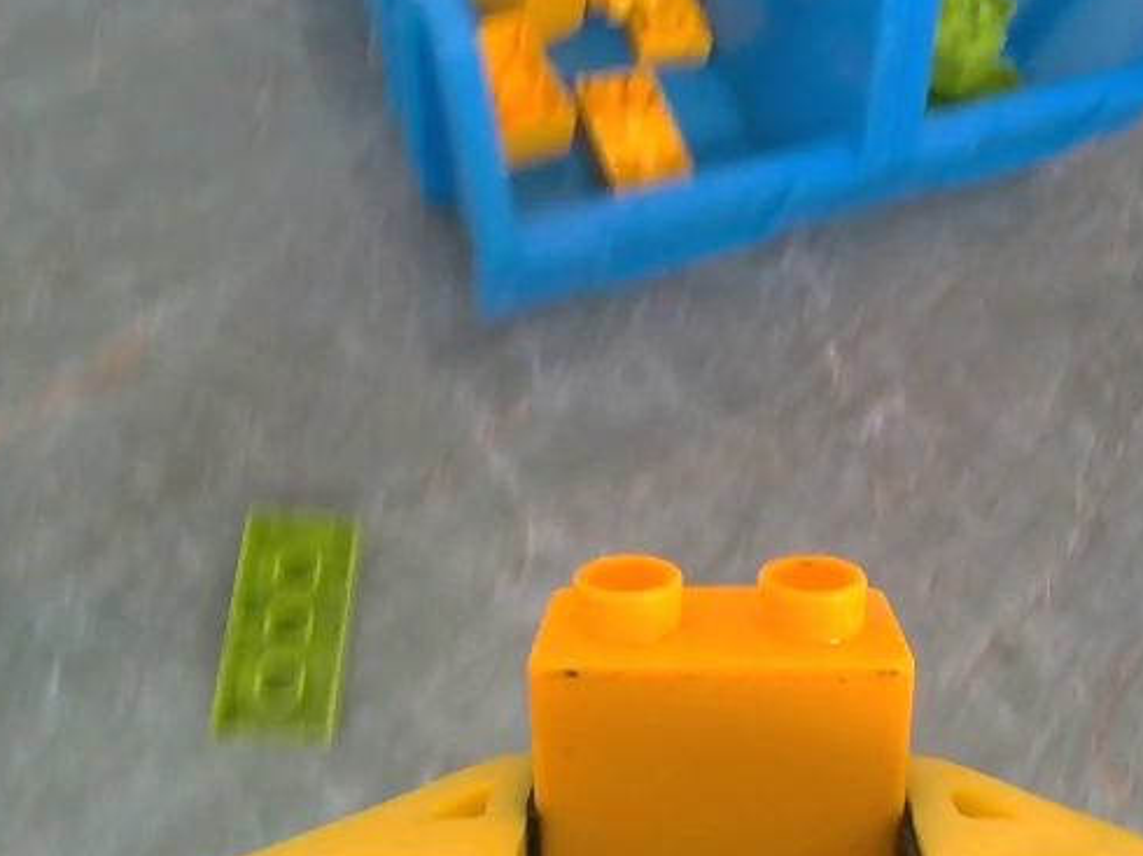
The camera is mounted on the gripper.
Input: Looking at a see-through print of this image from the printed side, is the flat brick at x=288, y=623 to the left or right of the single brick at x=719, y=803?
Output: Left.
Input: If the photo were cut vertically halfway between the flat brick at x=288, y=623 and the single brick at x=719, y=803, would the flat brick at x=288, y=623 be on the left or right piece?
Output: Left.
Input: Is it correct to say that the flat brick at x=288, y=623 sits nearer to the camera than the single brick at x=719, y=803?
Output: No.
